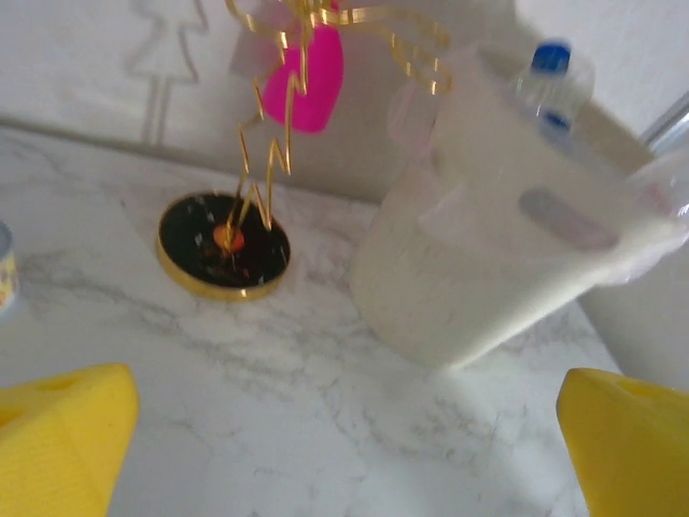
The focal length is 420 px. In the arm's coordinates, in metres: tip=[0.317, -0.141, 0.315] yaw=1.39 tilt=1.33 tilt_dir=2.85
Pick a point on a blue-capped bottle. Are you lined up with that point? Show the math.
Blue-capped bottle: at (553, 92)
Spot straight below the gripper: below the image
Offset right in the image ≈ 0.208 m
Offset up in the image ≈ 0.349 m
Image right, in the arm's axes = (cos(yaw), sin(yaw)) = (cos(1.39), sin(1.39)) = (0.180, 0.984)
Image up, in the arm's axes = (-sin(yaw), cos(yaw)) = (-0.984, 0.180)
Move = offset right × image right + offset up × image up = 0.208 × (0.180, 0.984) + 0.349 × (-0.984, 0.180) = (-0.306, 0.267) m
Target = tip + move = (0.317, -0.141) + (-0.306, 0.267) = (0.011, 0.126) m
Length of the move = √((-0.306)² + 0.267²) = 0.406 m
Lined up (within 0.02 m)? 0.406 ≥ 0.02, so no
